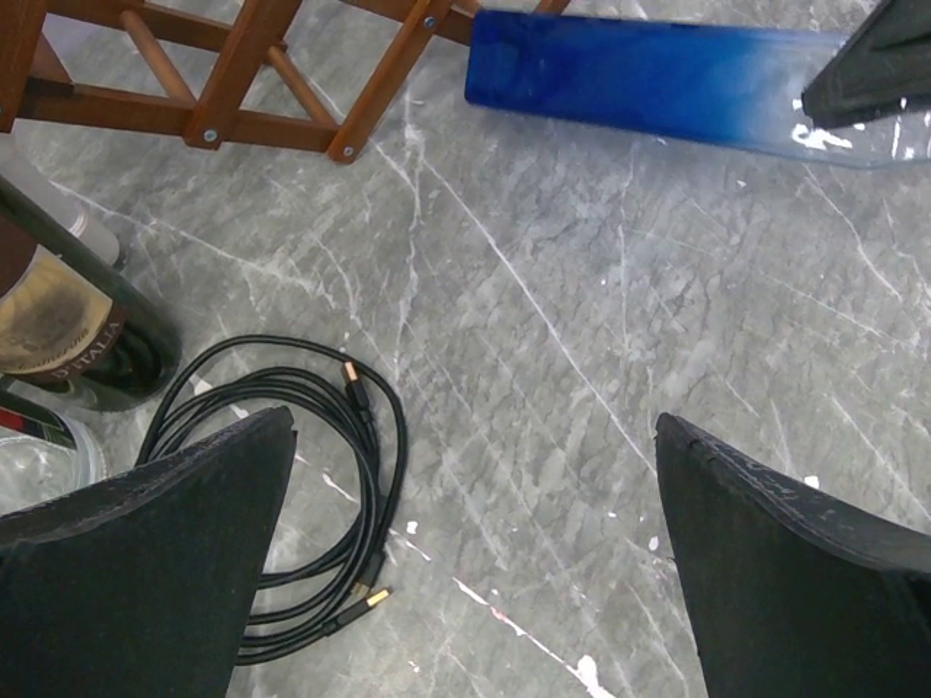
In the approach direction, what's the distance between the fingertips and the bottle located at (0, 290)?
About 0.101 m
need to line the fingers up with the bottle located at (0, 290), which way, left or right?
Left
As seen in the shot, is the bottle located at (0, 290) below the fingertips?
No
